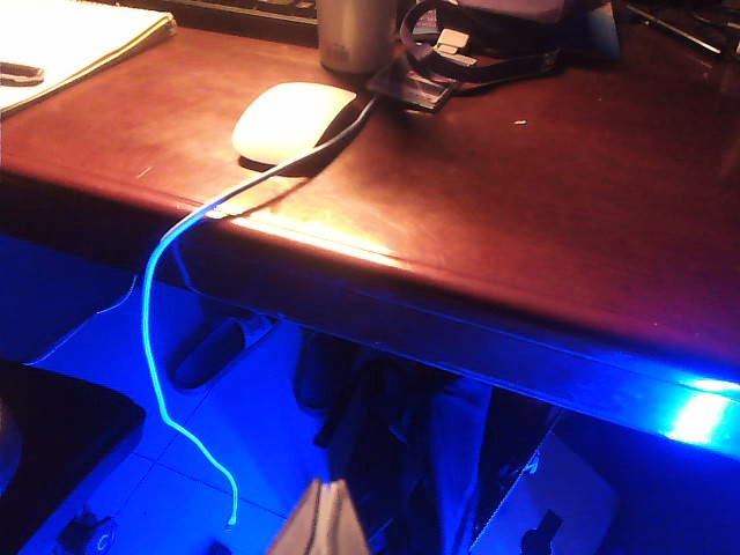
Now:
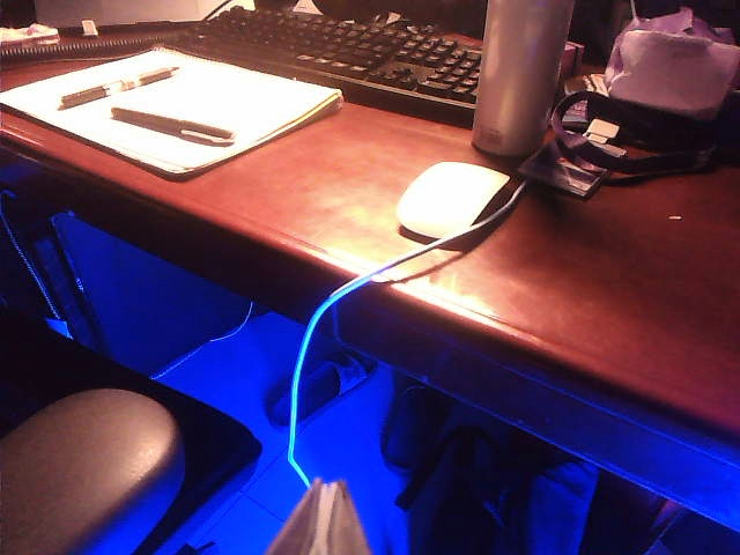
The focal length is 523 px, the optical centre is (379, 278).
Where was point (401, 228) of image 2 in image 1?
[241, 158]
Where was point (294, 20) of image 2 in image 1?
out of view
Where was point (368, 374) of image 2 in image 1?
[273, 324]
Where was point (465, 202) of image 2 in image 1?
[305, 124]
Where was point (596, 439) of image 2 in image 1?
[447, 348]
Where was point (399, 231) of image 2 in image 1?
[239, 162]
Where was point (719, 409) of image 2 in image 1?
[552, 301]
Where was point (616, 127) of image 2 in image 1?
[465, 36]
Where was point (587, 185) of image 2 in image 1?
[436, 97]
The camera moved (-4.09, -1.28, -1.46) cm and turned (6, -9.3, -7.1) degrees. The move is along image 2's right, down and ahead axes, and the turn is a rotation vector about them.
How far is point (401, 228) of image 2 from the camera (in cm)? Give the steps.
Match in image 1: (241, 158)
Lens distortion: small
Corrected for the turn = (241, 158) rotated by (-6, 9.3, 7.1) degrees = (342, 207)
Parallax in x = 342 - 401 = -59 px
Pixels from centre = 342 - 379 = -37 px
Depth = (focal length * move right - pixels from centre * move ahead) / parallax = (523 * (-4.09) - (-37) * (-1.46)) / (-59) = (-2139.07 - 54.02) / (-59) = -2193.09 / (-59) = 37.2 cm
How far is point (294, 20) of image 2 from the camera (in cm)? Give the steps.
Match in image 1: out of view, so can't triangulate
Estimated depth ~ 69.8 cm
